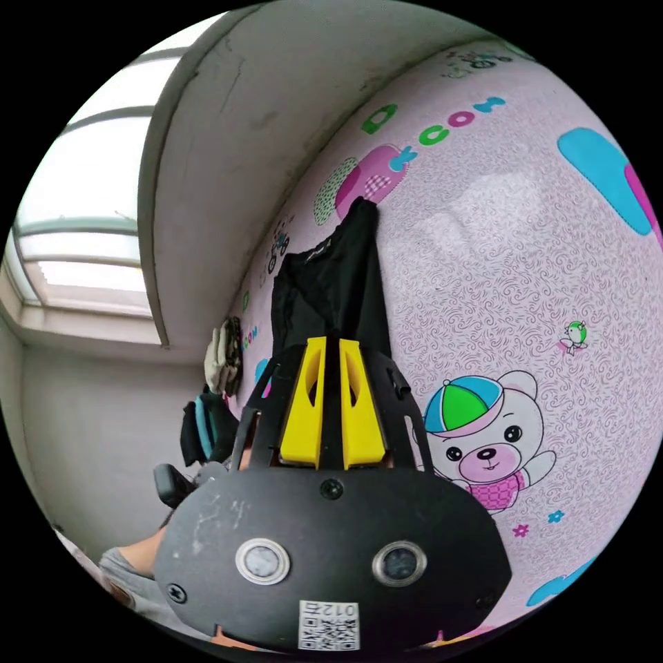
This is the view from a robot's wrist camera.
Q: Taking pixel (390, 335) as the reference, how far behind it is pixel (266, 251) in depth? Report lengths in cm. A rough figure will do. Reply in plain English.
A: Looks like 34 cm.
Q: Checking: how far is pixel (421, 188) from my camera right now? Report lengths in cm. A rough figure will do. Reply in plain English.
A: Looks like 14 cm.
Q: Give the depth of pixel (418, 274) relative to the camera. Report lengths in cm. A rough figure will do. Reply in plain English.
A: Close to 15 cm.
